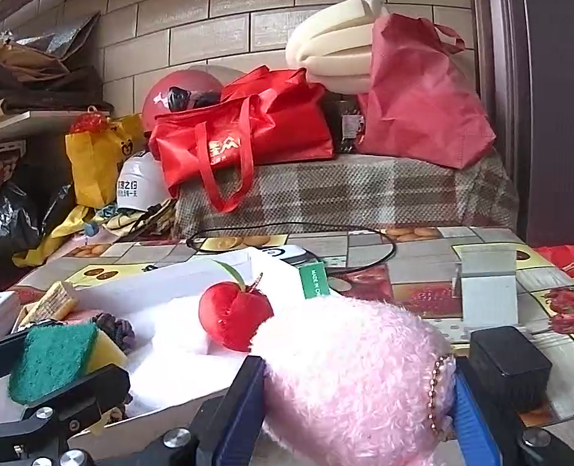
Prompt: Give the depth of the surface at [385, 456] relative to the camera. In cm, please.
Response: Roughly 8.7 centimeters

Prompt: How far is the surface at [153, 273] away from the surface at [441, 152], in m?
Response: Roughly 0.539 meters

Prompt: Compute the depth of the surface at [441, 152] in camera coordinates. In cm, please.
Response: Roughly 66.4 centimeters

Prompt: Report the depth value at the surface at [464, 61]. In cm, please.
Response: Roughly 89.0 centimeters

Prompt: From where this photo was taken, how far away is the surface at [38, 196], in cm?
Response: Roughly 103.0 centimeters

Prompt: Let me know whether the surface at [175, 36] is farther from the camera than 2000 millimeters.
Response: Nope

